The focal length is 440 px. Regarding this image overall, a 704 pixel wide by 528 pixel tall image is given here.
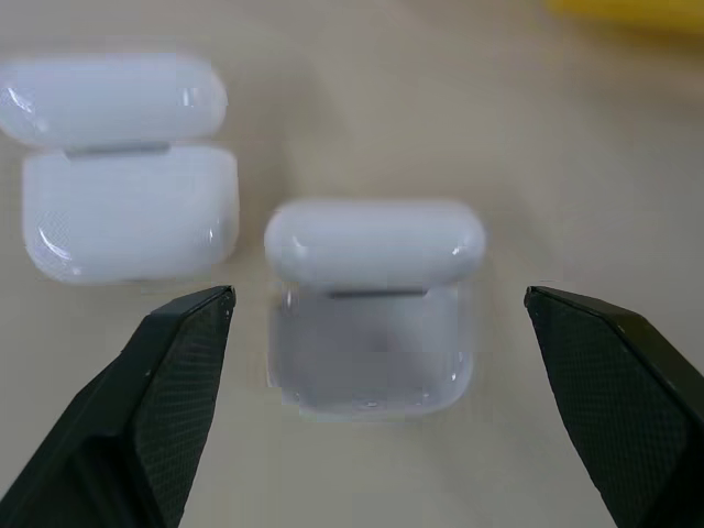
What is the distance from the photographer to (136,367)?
63 mm

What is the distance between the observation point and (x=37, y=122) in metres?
0.093

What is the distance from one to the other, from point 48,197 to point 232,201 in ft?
0.129

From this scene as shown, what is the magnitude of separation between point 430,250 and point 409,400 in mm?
35

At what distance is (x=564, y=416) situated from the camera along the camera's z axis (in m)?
0.086

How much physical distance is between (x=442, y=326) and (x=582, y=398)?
33 mm

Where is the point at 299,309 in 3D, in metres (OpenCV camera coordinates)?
(-0.012, 0.010, 0.100)

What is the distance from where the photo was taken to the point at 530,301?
0.095 metres

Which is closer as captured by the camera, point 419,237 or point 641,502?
point 641,502

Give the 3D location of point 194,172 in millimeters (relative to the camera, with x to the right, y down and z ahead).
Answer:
(-35, -21, 98)

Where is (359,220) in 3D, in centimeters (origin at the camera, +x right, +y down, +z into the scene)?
(0.2, -1.0, 9.3)

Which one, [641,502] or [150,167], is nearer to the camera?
[641,502]

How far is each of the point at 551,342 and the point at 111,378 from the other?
0.082 meters

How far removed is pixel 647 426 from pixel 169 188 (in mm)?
99

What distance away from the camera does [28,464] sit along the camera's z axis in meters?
0.055

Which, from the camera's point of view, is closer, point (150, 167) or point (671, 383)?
point (671, 383)

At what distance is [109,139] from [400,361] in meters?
0.083

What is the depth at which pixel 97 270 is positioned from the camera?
9.4cm

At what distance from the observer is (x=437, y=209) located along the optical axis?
98 mm

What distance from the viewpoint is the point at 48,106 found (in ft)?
0.302

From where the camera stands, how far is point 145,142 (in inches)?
3.93
